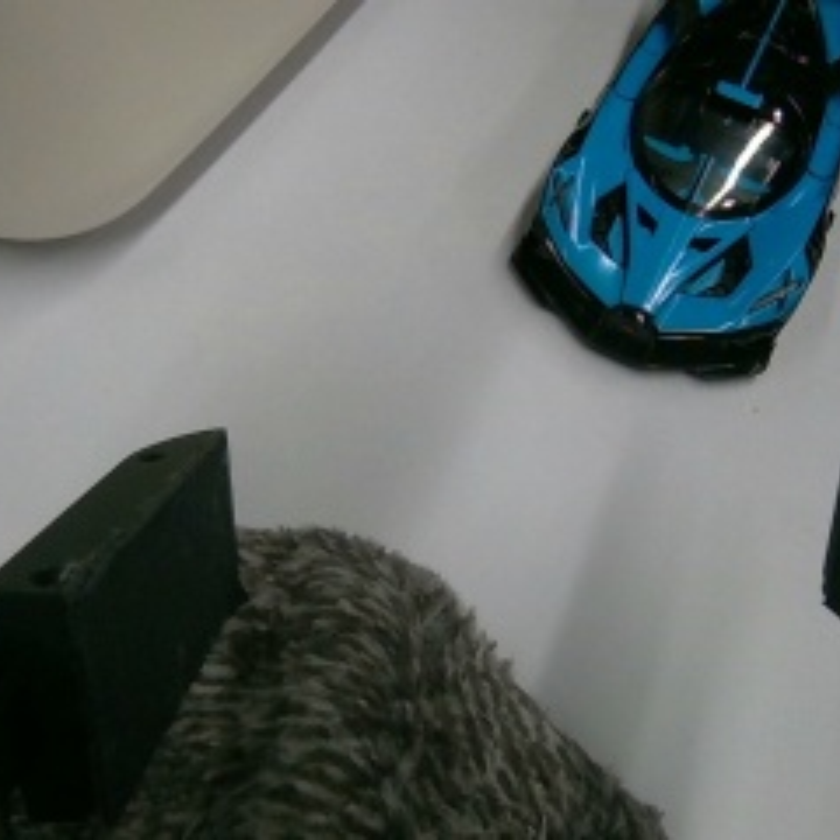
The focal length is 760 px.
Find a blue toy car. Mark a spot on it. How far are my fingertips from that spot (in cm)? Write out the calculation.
Where the fingertips would meet: pixel (530, 470), depth ~ 11.4 cm
Blue toy car: pixel (670, 250), depth ~ 17.5 cm
Forward = object depth - fingertip depth = 17.5 - 11.4 = 6.1 cm
Right of the fingertips ~ 3.8 cm
Down from the fingertips ~ -4.7 cm
Total distance = sqrt(forward**2 + right**2 + down**2) = sqrt(6.1**2 + 3.8**2 + (-4.7)**2) = 8.6 cm
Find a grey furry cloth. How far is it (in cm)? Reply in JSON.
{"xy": [358, 729], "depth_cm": 8.8}
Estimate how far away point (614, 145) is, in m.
0.186
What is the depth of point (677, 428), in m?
0.177
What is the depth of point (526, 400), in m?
0.176
